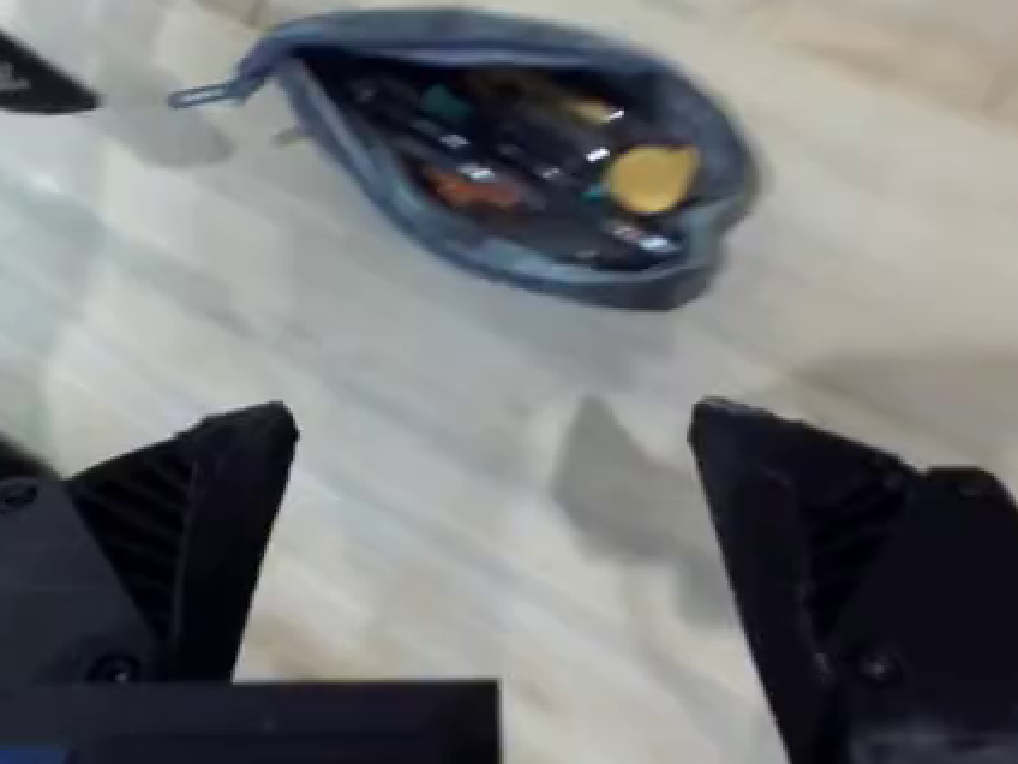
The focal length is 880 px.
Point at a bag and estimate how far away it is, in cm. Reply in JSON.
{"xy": [423, 37], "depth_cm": 35.9}
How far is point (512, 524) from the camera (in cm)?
44.1
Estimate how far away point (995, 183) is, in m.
0.376
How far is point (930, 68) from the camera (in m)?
0.385
